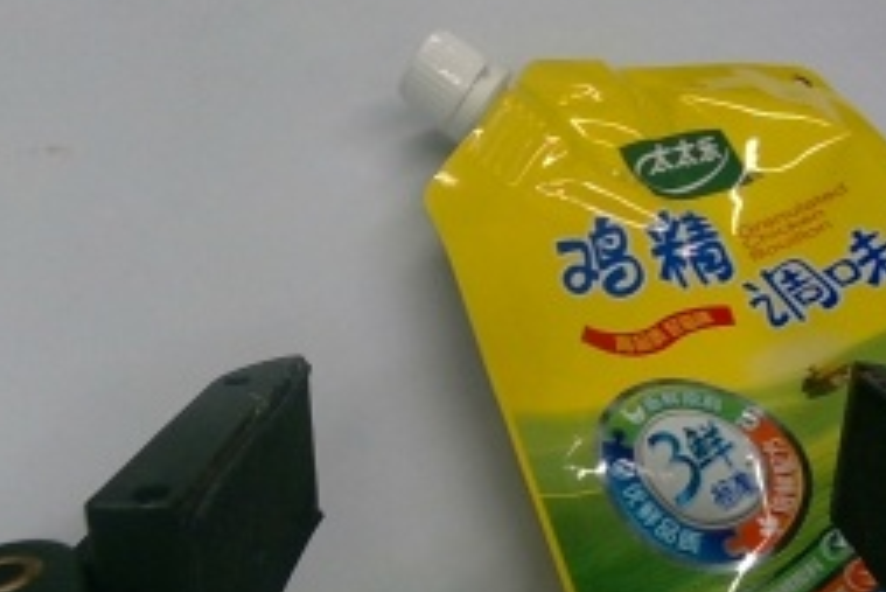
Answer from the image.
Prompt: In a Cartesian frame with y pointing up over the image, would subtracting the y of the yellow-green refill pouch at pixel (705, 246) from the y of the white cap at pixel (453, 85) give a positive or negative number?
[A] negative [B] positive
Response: B

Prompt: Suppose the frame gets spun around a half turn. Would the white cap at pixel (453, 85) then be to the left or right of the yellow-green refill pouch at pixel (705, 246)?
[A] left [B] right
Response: B

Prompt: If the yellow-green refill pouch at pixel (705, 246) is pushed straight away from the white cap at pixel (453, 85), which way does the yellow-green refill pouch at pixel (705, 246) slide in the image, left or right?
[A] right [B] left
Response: A

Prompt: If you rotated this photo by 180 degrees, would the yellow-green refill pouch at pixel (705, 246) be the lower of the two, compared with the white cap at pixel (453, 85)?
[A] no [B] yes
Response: A

